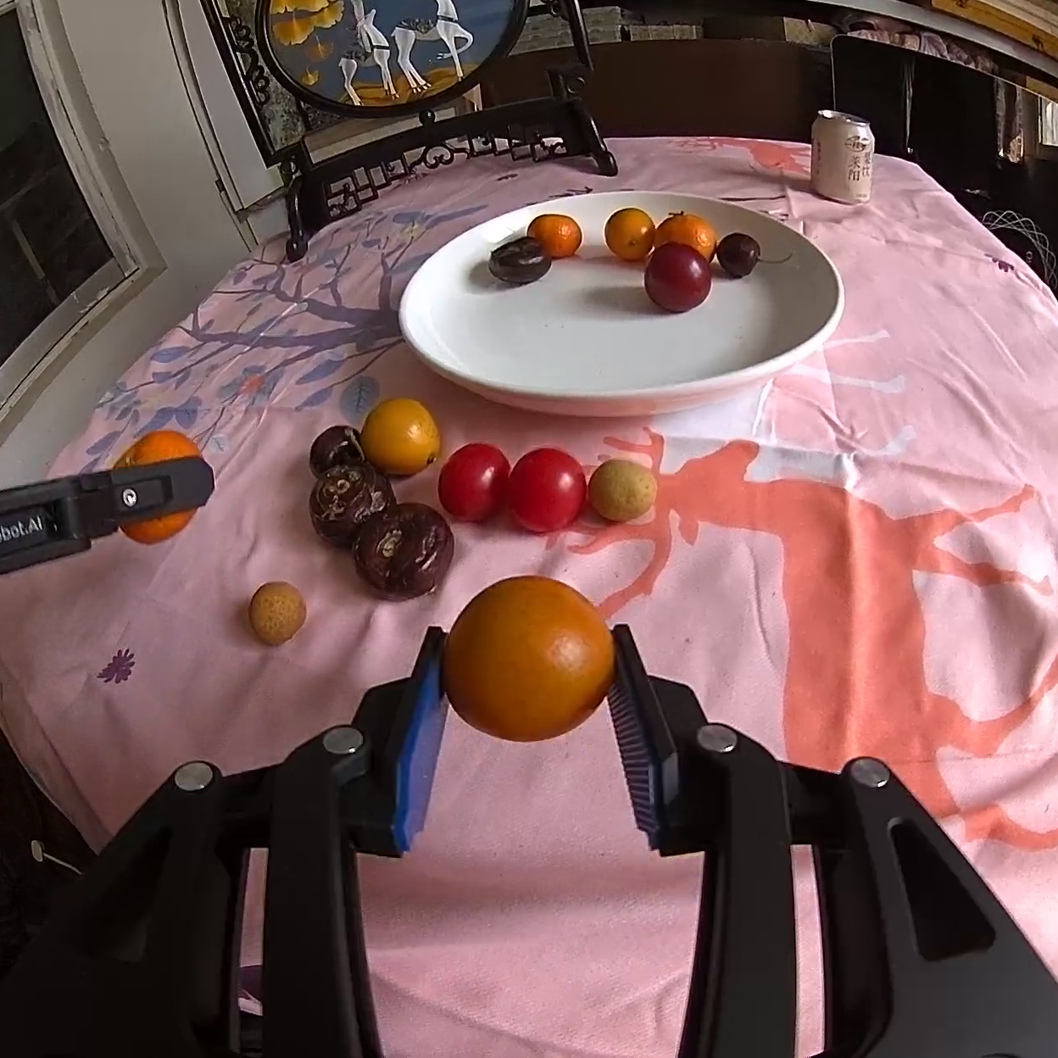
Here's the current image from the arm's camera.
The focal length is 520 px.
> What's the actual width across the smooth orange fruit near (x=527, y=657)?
roughly 1.4 in
